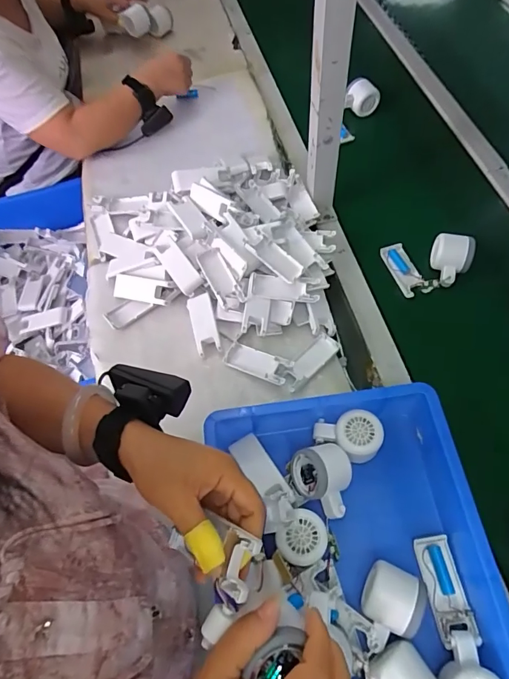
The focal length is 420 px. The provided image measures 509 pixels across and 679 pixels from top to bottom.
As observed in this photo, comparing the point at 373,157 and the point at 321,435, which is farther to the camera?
the point at 373,157

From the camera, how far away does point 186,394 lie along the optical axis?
0.383m

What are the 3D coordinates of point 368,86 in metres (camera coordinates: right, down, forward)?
(0.230, -0.512, 0.860)

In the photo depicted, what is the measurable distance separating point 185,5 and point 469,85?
2.496 ft

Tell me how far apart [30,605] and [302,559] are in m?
0.292

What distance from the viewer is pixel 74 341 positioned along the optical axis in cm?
81.4

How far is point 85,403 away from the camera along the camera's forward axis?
1.230ft

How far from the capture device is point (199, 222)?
68.1 cm

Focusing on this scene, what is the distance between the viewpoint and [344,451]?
525 mm

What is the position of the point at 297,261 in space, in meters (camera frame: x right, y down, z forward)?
(0.067, -0.123, 0.667)

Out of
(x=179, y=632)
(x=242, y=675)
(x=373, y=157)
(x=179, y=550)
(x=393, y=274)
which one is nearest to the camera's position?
(x=242, y=675)

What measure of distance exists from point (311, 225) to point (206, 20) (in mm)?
781

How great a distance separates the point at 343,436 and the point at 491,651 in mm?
255

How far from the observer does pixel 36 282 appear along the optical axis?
0.931 metres

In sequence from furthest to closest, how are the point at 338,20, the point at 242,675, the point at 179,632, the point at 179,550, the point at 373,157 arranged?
1. the point at 373,157
2. the point at 338,20
3. the point at 179,550
4. the point at 179,632
5. the point at 242,675

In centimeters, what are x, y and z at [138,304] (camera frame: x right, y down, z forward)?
(-18.7, -5.6, 68.3)

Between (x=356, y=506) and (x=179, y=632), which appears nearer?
(x=179, y=632)

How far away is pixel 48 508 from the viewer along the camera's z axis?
0.279 metres

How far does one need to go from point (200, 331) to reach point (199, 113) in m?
0.560

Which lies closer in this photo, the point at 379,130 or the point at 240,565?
the point at 240,565

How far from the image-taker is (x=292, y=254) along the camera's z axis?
68.3 centimetres

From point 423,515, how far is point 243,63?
1.054 m

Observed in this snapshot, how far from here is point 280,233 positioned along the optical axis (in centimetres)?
68.1
